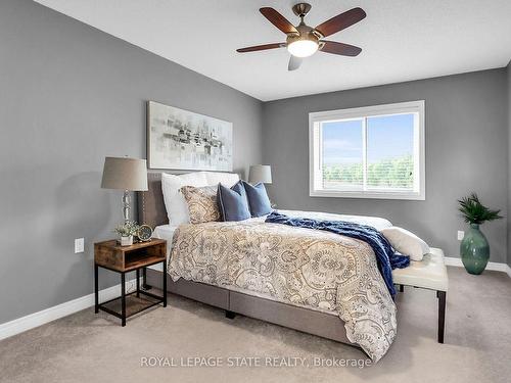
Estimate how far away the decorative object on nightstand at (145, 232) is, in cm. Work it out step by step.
Edges: (145, 224), (145, 241)
Real size ≈ 16.0 cm
Size in pixels = 241 - 224 = 17 px
Focal length ≈ 300 px
Depth = focal length × real size / size in pixels = 300 × 16.0 / 17 = 282.4 cm
